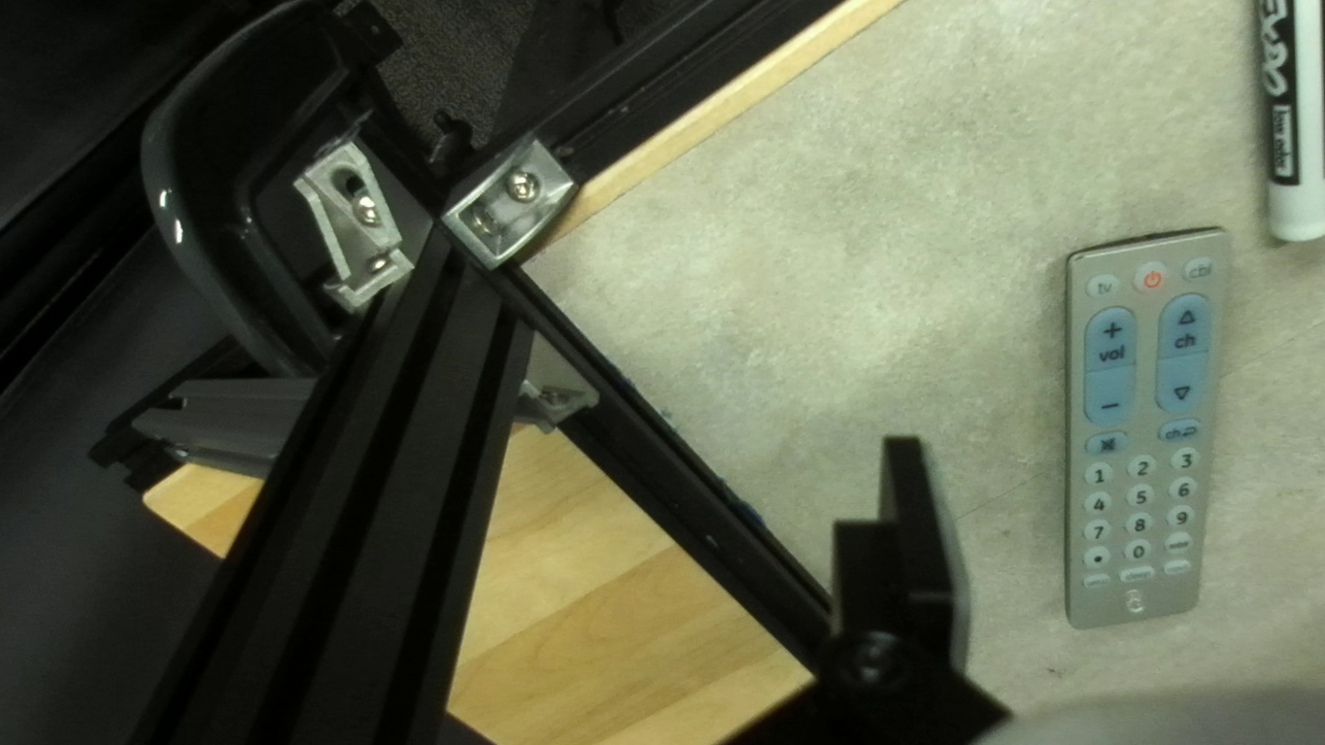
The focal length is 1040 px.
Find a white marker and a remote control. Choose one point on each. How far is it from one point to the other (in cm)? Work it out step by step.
White marker: at (1307, 225), depth ≈ 30.4 cm
Remote control: at (1144, 281), depth ≈ 30.8 cm
Gap across the image ≈ 4.9 cm
Depth gap = 30.8 - 30.4 = 0.4 cm
Distance = √(gap across the image² + depth gap²) = √(4.9² + 0.4²) = 4.9 cm
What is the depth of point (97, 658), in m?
0.58
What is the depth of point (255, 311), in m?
0.28
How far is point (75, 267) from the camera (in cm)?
73.9
